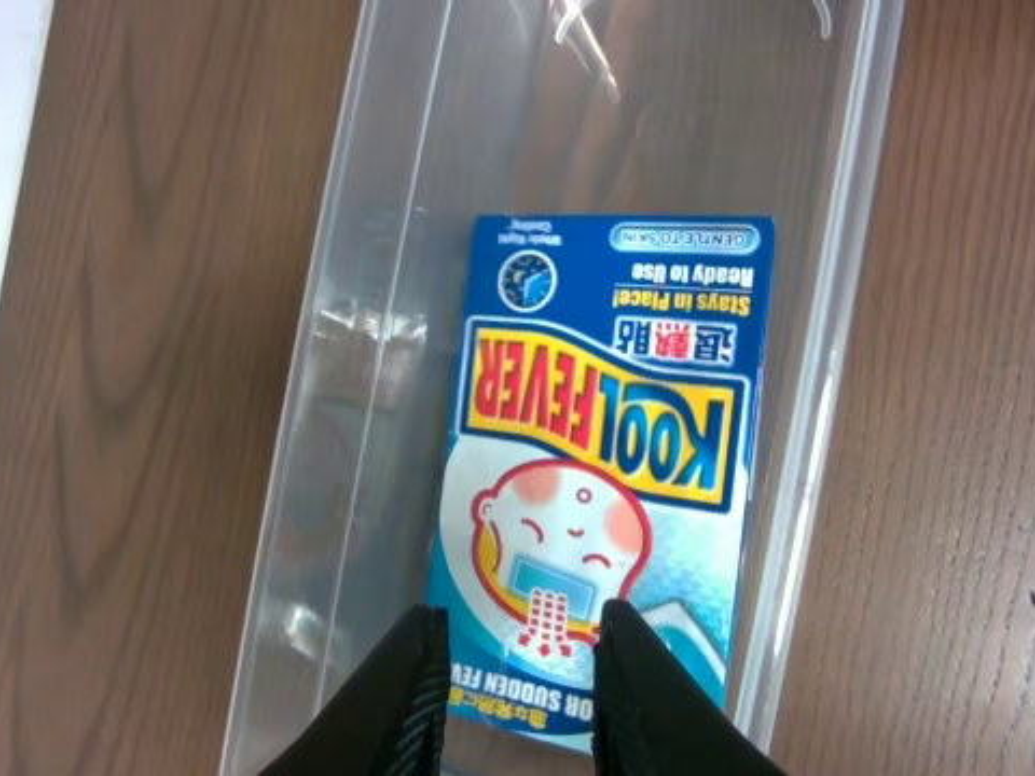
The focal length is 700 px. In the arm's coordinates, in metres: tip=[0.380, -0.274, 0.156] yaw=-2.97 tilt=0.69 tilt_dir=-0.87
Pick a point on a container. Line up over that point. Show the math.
Container: pixel (533, 106)
Spot straight below the gripper: (658, 550)
Error right in the image ≈ -0.050 m
Error up in the image ≈ 0.165 m
Image right, in the arm's axes = (cos(yaw), sin(yaw)) = (cos(-2.97), sin(-2.97)) = (-0.985, -0.171)
Image up, in the arm's axes = (-sin(yaw), cos(yaw)) = (0.171, -0.985)
Move = error right × image right + error up × image up = -0.050 × (-0.985, -0.171) + 0.165 × (0.171, -0.985) = (0.077, -0.154) m
New position = tip + move = (0.380, -0.274) + (0.077, -0.154) = (0.457, -0.428) m
Length of the move = √(0.077² + (-0.154)²) = 0.172 m
Lined up before moving (within 0.02 m)? 0.172 ≥ 0.02, so no
